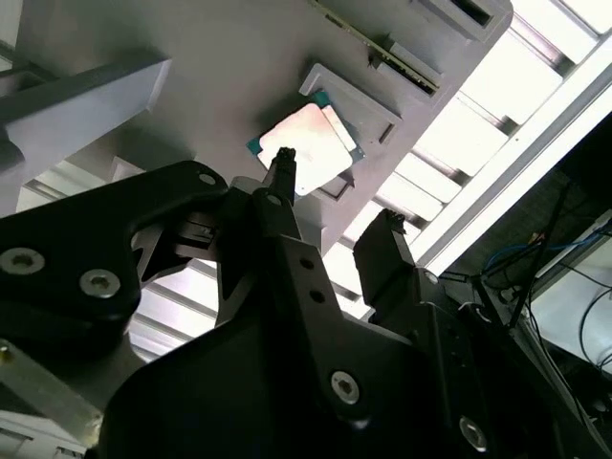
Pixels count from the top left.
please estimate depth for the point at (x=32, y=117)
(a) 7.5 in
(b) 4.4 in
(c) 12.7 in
b
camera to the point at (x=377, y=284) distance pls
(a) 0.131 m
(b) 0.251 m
a
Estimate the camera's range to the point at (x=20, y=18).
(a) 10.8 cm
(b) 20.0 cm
b
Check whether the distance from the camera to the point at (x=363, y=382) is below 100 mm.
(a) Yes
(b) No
a
